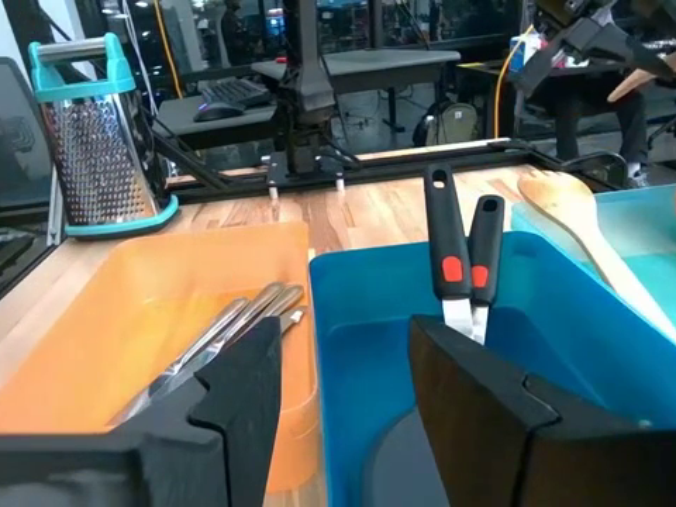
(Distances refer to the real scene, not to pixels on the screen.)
What distance is there between the point at (658, 337) and the point at (537, 317)? No need to be exact.
They're about 13 cm apart.

Is the camera closer to the point at (234, 455) than to the point at (447, 362)? (yes/no)
yes

need distance the point at (234, 455) to the point at (361, 121)
No need to be exact.
It comes to 326 cm.

distance camera the point at (361, 121)
No need to be exact.
Around 319 cm.

How much distance lies between the point at (190, 58) and the point at (447, 362), point to point? No need to be exact.
It's about 342 cm.

The point at (190, 58) is how far from the camera? No need to be exact.
Estimated at 306 cm.

please estimate depth for the point at (658, 337)
No need to be exact.
Maybe 25 cm.

Which object, the point at (580, 362) or the point at (537, 317), has more distance to the camera?
The point at (537, 317) is the farther one.

